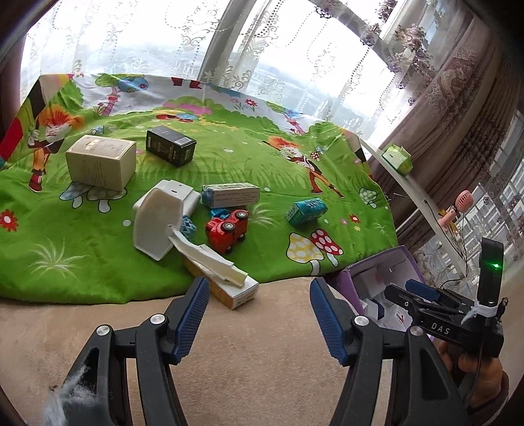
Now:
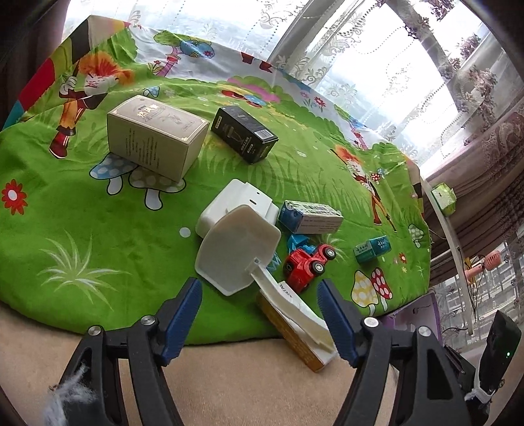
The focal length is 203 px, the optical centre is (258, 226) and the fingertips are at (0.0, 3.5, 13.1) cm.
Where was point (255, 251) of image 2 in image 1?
[170, 220]
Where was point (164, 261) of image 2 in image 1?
[113, 244]
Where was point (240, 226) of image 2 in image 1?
[156, 205]
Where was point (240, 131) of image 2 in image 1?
[165, 144]
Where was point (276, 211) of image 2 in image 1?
[197, 196]
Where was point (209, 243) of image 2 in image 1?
[139, 224]
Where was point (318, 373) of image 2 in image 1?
[234, 310]
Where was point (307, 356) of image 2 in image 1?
[219, 294]
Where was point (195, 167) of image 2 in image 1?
[134, 179]
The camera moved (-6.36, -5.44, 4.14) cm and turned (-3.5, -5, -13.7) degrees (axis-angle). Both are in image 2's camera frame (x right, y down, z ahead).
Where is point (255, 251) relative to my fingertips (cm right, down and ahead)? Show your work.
Match in image 1: (170, 220)
Lens distortion: too large to triangulate
Depth ≈ 14.5 cm
Right of the camera = (x - centre x) × depth / focal length = (255 - 258) × 14.5 / 203 = -0.2 cm
Down from the camera = (y - centre y) × depth / focal length = (251 - 226) × 14.5 / 203 = 1.8 cm
From the fingertips = (right, down, depth) - fingertips = (-0.2, 1.8, 14.5) - (0.0, 3.5, 13.1) = (-0.2, -1.7, 1.4) cm
If I closed now, would that point be between the fingertips? no
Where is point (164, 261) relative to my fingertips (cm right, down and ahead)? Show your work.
Match in image 1: (113, 244)
Lens distortion: too large to triangulate
Depth ≈ 14.5 cm
Right of the camera ≈ -7.3 cm
Down from the camera ≈ 2.7 cm
From the fingertips = (right, down, depth) - fingertips = (-7.3, 2.7, 14.5) - (0.0, 3.5, 13.1) = (-7.3, -0.8, 1.4) cm
If I closed now, would that point be between the fingertips? no
